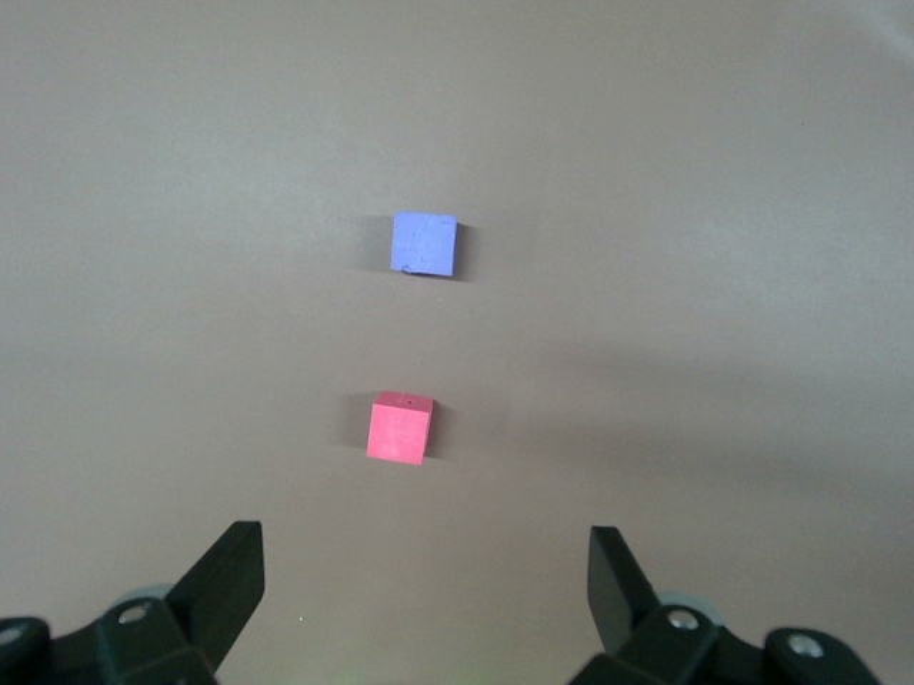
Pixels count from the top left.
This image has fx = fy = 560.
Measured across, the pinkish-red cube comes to 6.3 cm.
